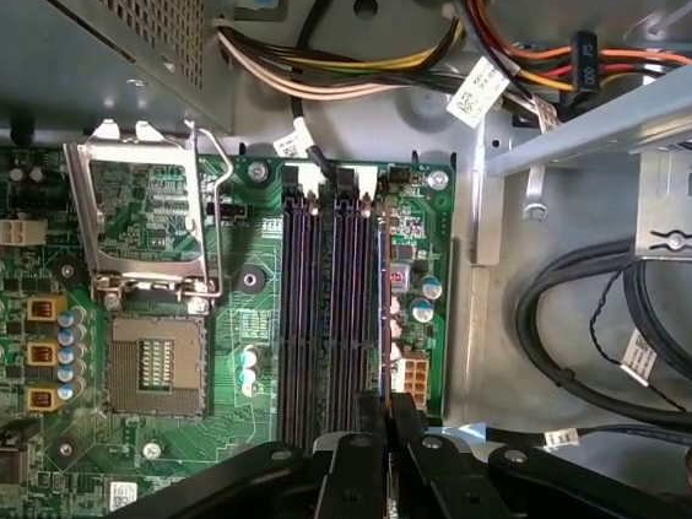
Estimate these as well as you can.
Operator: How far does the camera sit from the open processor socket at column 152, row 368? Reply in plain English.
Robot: Approximately 200 millimeters.
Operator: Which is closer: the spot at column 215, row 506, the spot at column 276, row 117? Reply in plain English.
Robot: Going with the spot at column 215, row 506.
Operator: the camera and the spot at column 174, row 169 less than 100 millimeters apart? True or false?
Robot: False.
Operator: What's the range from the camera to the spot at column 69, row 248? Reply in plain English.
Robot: Close to 197 millimeters.
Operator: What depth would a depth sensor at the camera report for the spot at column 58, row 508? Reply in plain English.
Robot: The camera is 205 millimeters from the spot at column 58, row 508.
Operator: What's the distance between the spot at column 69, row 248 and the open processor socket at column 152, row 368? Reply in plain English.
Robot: It comes to 60 millimeters.
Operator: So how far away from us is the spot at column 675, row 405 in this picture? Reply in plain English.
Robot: The spot at column 675, row 405 sits about 195 millimeters away.
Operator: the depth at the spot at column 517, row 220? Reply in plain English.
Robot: Close to 209 millimeters.
